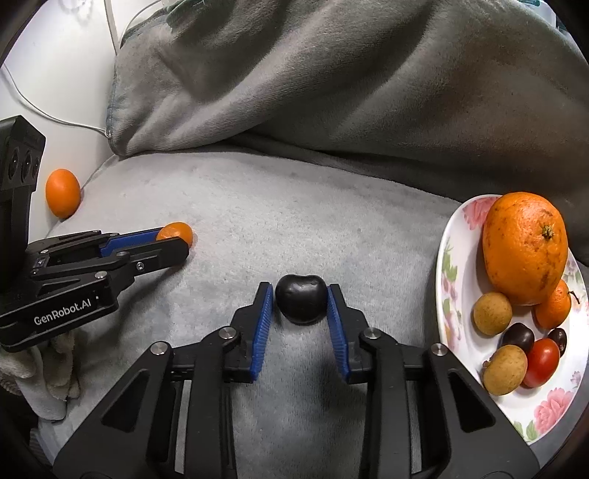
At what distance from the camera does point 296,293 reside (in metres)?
0.111

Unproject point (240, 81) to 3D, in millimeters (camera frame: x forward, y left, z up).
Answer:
(175, 53, 142)

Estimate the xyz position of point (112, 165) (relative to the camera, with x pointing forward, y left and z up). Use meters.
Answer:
(0.263, 0.295, 0.108)

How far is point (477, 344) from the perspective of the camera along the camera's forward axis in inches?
3.53

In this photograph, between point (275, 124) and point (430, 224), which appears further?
point (275, 124)

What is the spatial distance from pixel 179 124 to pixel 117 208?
4.83 inches

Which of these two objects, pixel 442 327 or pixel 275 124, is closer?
pixel 442 327

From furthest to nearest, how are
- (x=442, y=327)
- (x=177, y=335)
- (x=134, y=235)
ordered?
(x=134, y=235)
(x=177, y=335)
(x=442, y=327)

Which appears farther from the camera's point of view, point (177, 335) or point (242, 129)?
point (242, 129)

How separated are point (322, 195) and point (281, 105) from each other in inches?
3.24

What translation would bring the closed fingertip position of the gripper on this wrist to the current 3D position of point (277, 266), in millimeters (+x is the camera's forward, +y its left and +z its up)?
(13, 13, 16)

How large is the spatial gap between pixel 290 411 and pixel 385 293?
8.5 cm

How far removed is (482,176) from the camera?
0.452ft

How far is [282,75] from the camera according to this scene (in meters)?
0.143

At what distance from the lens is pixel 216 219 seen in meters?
0.170

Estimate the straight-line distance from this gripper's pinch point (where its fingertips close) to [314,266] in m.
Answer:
0.022

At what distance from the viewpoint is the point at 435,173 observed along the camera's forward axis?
0.162 meters

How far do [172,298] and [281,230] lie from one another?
0.090 meters

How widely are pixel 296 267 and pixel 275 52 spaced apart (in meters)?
0.170

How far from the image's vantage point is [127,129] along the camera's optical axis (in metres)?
0.232

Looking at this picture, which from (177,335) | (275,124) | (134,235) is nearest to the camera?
(177,335)

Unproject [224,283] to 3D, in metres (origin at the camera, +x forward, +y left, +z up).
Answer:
(0.137, 0.046, -0.032)

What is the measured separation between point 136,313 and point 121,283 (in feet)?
0.167

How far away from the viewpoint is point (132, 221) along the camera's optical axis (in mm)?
181

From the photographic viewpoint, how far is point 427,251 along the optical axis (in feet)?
0.449

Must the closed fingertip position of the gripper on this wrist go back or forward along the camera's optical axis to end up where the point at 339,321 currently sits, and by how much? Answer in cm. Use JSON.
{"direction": "back", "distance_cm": 4.1}

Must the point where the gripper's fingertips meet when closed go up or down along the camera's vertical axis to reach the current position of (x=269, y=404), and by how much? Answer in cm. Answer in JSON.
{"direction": "down", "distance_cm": 5.1}
